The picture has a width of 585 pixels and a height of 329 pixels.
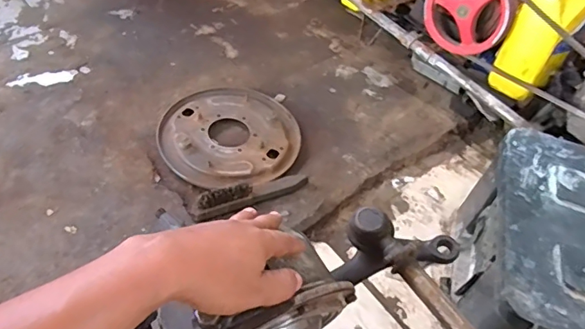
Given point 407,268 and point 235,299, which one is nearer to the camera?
point 235,299

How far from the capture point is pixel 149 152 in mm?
953

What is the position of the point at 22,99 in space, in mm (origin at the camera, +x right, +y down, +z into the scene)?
(-596, -143, 976)

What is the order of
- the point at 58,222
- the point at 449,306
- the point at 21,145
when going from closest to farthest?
1. the point at 449,306
2. the point at 58,222
3. the point at 21,145

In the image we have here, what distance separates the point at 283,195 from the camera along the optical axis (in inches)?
36.31

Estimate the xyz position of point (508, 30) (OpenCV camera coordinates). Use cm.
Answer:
(43.3, -27.7, 103.0)

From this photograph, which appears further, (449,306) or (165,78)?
(165,78)

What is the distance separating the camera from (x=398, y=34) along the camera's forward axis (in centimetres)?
115.0

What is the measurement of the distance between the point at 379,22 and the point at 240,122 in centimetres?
43.9

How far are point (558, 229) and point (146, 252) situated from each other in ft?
2.088

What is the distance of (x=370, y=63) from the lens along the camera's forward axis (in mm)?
1244

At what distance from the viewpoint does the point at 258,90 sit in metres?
1.123

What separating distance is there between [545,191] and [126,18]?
102.9 centimetres

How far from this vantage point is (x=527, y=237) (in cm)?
71.4

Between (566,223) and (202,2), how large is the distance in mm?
1034

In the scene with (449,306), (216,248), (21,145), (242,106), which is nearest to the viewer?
(216,248)

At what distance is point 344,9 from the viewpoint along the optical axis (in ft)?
4.544

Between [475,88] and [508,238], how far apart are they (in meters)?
0.453

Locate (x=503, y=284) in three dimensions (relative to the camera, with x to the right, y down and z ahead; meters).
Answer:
(0.264, 0.151, 0.663)

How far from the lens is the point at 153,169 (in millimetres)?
925

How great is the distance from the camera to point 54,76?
1.044m

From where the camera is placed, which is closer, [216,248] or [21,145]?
[216,248]

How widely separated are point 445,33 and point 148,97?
682 millimetres
